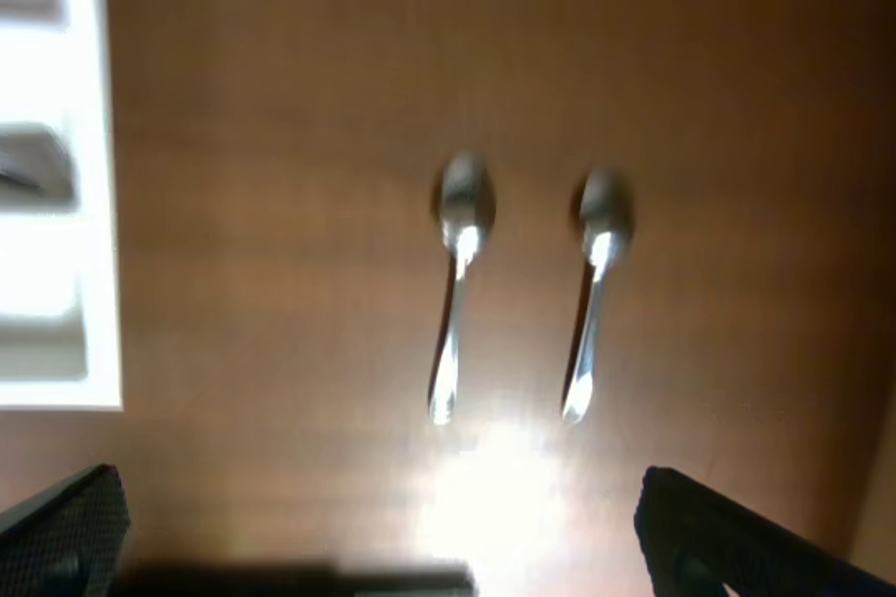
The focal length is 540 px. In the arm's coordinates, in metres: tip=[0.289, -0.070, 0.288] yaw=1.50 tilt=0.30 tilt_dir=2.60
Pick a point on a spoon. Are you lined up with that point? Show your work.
Spoon: at (606, 223)
Going straight down, the gripper lands at: (319, 278)
Offset right in the picture ≈ 0.209 m
Offset up in the picture ≈ 0.042 m
Picture right, in the arm's axes = (cos(yaw), sin(yaw)) = (cos(1.50), sin(1.50)) = (0.071, 0.997)
Picture up, in the arm's axes = (-sin(yaw), cos(yaw)) = (-0.997, 0.071)
Move = offset right * picture right + offset up * picture up = 0.209 * (0.071, 0.997) + 0.042 * (-0.997, 0.071) = (-0.027, 0.211) m
New position = tip + move = (0.289, -0.070) + (-0.027, 0.211) = (0.262, 0.141) m
Distance to move = sqrt((-0.027)^2 + 0.211^2) = 0.213 m
Lined up (within 0.02 m)? 0.213 >= 0.02, so no
